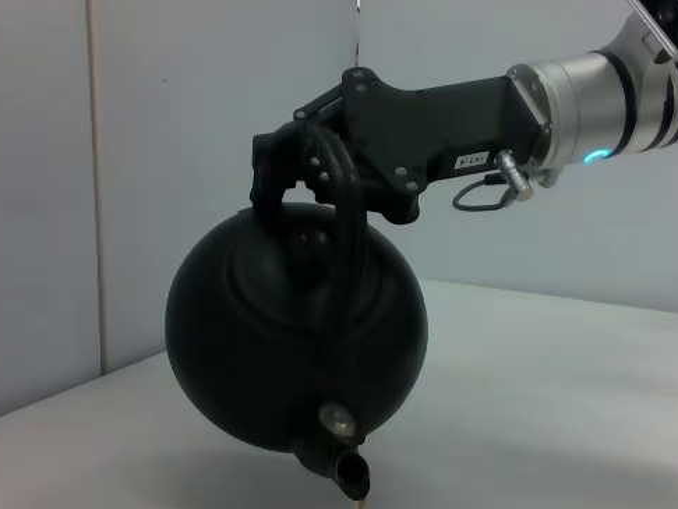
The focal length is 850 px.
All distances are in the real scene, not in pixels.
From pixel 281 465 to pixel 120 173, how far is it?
0.254 metres

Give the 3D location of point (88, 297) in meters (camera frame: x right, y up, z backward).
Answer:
(-0.176, -0.030, -0.592)

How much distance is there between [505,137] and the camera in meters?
0.397

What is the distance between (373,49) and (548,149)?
0.538m

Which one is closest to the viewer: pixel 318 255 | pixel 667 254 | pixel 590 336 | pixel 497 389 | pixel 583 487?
pixel 318 255

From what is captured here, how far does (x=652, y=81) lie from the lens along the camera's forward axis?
1.316 ft

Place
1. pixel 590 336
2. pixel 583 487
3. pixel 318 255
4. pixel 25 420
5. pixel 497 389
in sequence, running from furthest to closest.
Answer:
pixel 590 336 → pixel 497 389 → pixel 25 420 → pixel 583 487 → pixel 318 255

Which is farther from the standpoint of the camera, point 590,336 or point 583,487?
point 590,336

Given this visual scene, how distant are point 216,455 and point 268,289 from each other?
6.82 inches

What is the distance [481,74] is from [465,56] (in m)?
0.026

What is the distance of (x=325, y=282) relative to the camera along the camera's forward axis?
34.6cm

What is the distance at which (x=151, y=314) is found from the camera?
654mm

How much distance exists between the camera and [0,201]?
0.515 m

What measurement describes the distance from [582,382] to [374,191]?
0.308m

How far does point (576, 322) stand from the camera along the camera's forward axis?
0.780 meters

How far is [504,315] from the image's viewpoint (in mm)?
799

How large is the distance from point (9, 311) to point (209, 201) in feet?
0.713

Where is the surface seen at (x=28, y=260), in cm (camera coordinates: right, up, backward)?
(-19.9, -0.4, -54.0)

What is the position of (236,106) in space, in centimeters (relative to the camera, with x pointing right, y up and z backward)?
(-8.7, 12.6, -72.3)

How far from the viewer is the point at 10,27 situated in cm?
50.8

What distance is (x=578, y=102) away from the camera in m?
0.399

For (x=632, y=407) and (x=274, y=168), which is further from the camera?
(x=632, y=407)

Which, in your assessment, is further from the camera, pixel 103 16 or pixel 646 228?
pixel 646 228
